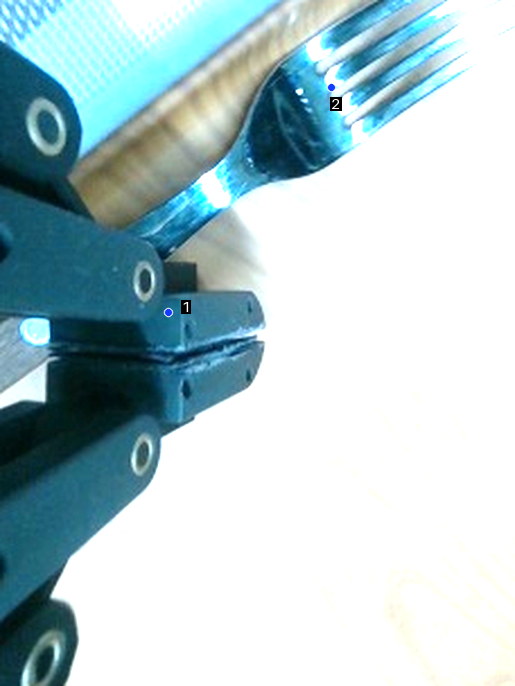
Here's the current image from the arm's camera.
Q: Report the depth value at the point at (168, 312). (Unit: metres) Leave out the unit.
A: 0.077
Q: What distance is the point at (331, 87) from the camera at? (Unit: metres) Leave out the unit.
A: 0.101
